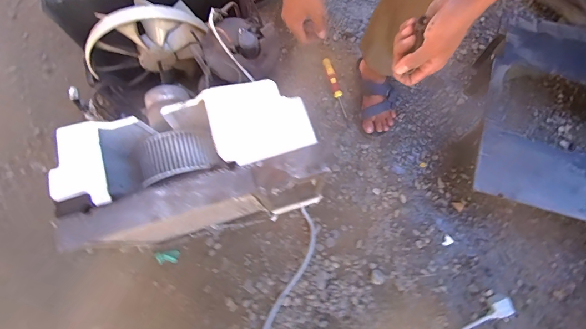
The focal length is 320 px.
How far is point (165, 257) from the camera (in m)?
0.794
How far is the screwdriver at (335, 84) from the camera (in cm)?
90.8
